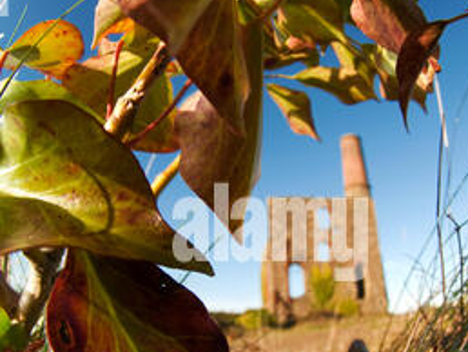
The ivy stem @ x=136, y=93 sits two hundred seventy-five millimetres from the camera.
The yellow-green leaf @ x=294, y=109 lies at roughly three hundred ninety-eight millimetres from the camera.
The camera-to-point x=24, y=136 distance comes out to two hundred forty-three millimetres.
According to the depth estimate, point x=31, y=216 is two hundred thirty-six millimetres from the camera.
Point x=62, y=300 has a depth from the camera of two hundred fifty-one millimetres.
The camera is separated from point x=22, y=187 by two hundred forty-two millimetres.
